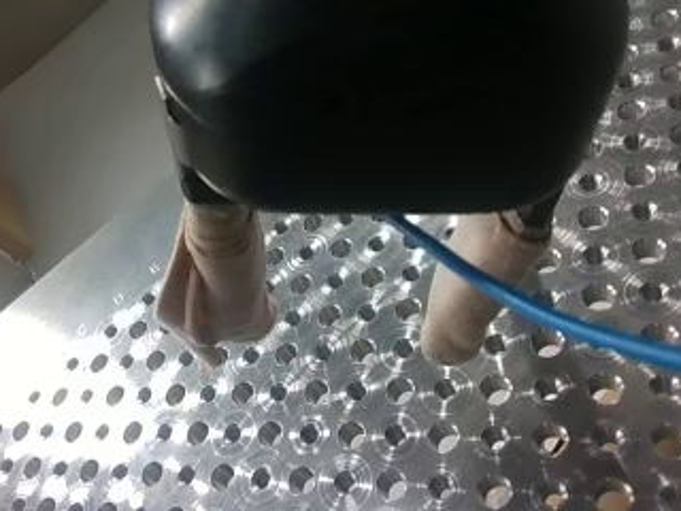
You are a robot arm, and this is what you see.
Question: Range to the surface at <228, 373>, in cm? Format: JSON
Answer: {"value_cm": 22.6}

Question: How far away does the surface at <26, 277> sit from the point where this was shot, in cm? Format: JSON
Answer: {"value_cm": 144.7}

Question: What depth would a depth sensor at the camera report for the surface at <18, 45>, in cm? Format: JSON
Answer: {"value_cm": 212.4}

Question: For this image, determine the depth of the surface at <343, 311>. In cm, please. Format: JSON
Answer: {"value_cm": 22.2}

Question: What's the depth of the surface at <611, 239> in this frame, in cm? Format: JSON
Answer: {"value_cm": 19.8}

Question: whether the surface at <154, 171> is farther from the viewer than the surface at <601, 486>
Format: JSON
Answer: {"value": true}

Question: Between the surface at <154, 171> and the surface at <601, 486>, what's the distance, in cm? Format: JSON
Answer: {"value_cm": 146.0}

